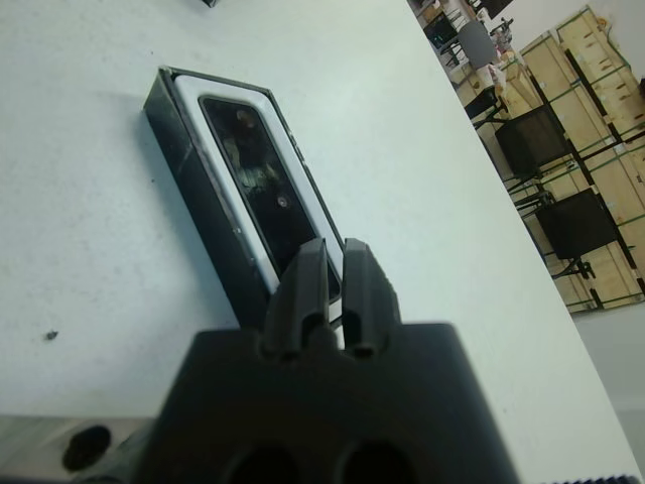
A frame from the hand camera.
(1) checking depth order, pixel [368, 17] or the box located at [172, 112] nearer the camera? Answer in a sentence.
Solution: For pixel [368, 17] versus the box located at [172, 112], closer to the camera is the box located at [172, 112].
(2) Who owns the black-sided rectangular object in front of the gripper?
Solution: The photo cannot show that.
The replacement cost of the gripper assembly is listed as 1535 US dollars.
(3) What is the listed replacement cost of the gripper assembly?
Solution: 1535 US dollars.
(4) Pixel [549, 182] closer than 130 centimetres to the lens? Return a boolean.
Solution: false
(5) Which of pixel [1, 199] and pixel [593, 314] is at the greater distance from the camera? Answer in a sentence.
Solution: Comparing how far pixel [1, 199] and pixel [593, 314] are from the camera, the farther is pixel [593, 314].
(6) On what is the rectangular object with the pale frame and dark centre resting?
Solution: It is resting on a white tabletop.
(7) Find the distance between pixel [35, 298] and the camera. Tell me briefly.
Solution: Pixel [35, 298] appears at a camera distance of 7.2 centimetres.
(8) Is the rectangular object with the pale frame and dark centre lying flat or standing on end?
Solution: Lying flat.
